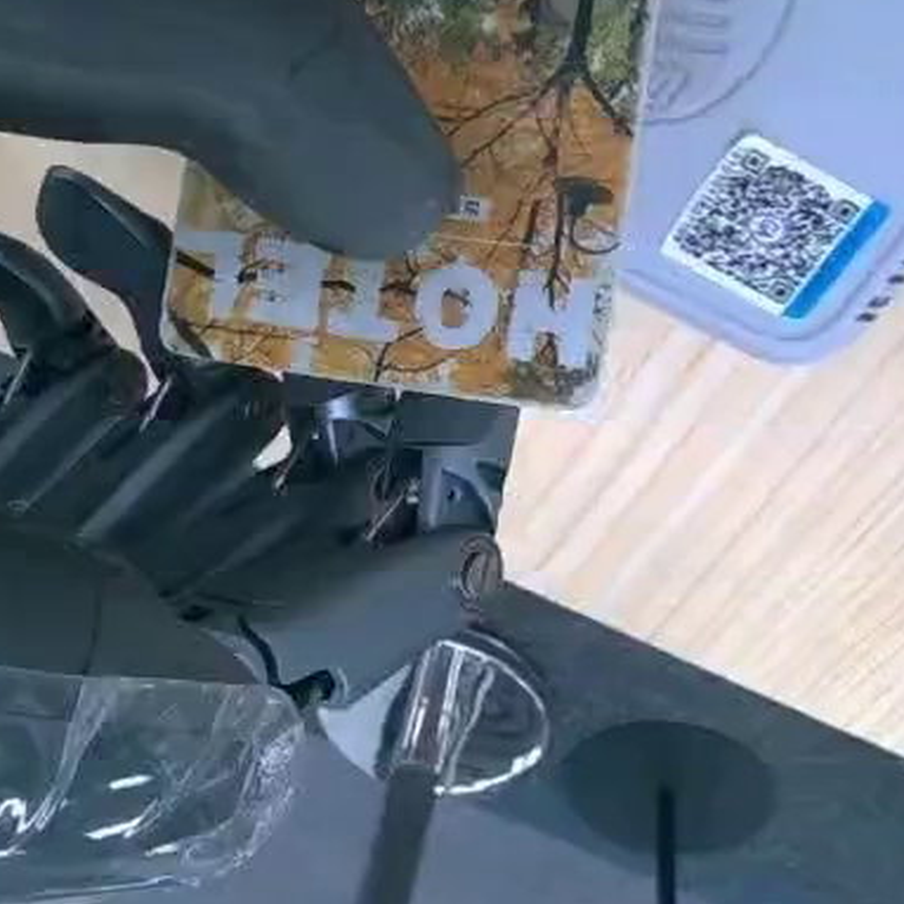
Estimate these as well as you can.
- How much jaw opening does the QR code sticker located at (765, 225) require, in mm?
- About 25 mm, judging by the image.
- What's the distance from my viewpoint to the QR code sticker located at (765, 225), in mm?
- That's 152 mm.
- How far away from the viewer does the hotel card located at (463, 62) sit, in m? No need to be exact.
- About 0.13 m from the camera.
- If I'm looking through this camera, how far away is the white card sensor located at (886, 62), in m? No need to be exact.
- Its depth is about 0.14 m.
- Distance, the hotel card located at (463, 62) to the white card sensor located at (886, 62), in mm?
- Around 58 mm, point to point.
